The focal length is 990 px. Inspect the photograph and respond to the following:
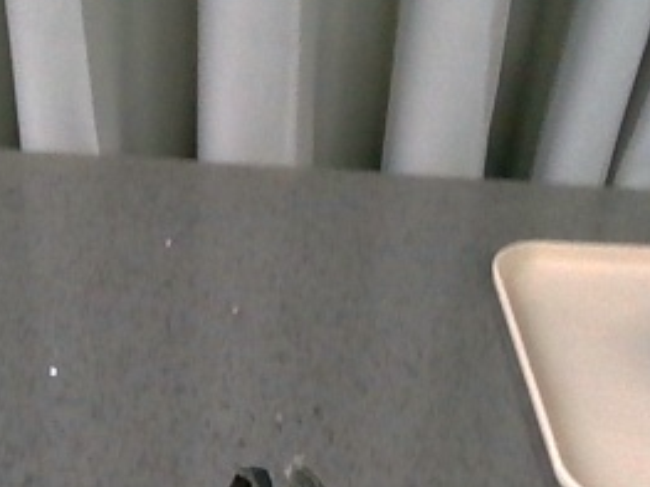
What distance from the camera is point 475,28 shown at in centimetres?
64.5

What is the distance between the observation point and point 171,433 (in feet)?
1.456

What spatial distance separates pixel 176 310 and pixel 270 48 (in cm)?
20.1

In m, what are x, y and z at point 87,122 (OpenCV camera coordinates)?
(-0.165, -0.084, 0.674)

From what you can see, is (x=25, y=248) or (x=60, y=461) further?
(x=25, y=248)

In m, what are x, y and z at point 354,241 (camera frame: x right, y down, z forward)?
(0.017, -0.001, 0.622)

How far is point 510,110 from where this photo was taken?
2.358ft

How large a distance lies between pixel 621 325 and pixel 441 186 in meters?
0.182

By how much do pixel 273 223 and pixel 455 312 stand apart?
0.456 feet

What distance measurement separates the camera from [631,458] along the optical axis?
0.461 meters

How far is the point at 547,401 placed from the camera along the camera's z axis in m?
0.493

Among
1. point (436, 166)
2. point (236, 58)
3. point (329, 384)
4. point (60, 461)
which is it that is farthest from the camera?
point (436, 166)

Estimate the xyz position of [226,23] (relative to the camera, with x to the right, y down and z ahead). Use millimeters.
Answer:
(-65, -141, 642)

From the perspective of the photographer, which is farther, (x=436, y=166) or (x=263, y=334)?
(x=436, y=166)

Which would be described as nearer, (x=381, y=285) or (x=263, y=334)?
(x=263, y=334)

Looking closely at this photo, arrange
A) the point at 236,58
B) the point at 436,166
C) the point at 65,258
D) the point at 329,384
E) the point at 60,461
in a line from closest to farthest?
1. the point at 60,461
2. the point at 329,384
3. the point at 65,258
4. the point at 236,58
5. the point at 436,166

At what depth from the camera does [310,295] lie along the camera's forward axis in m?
0.561

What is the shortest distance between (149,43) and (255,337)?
263mm

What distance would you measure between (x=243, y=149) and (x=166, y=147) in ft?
0.211

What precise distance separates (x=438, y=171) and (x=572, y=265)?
13.7 cm

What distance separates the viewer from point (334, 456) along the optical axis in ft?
1.450

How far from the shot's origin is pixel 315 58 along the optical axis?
65.9cm

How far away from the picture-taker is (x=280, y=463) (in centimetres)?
43.3
